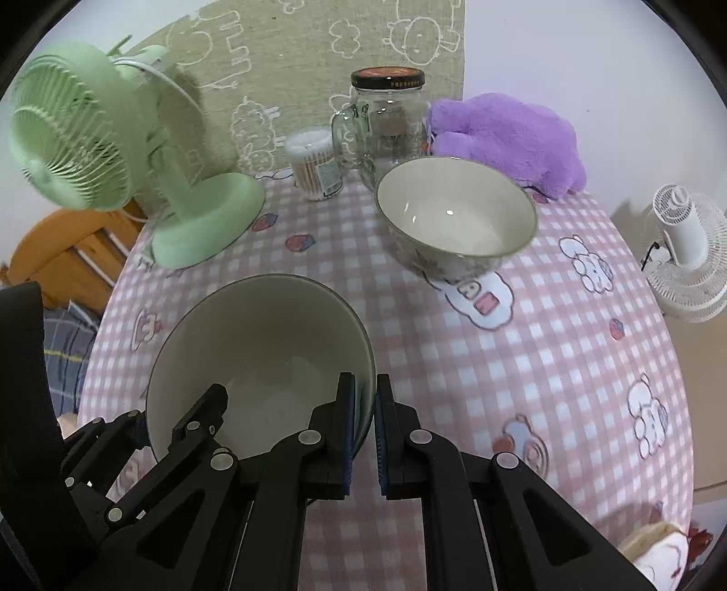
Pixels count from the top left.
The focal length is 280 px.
**Tell me by how much the spot at pixel column 211, row 132 is farther from the camera than the spot at pixel column 442, row 464. (Unit: millimetres)**
232 mm

**Estimate the distance that separates the spot at pixel column 185, row 419 and the spot at pixel column 442, row 464. (Unit: millimetres)**
116 mm

**how about the spot at pixel column 190, row 371, is it farther than 59 mm from the camera**
yes

**I'm trying to figure out if the spot at pixel column 407, row 115 or the spot at pixel column 257, row 445 is closer to the camera. Which?**
the spot at pixel column 257, row 445

**Identify the one closer to the camera: the spot at pixel column 131, row 361 or the spot at pixel column 185, row 419.**
the spot at pixel column 185, row 419

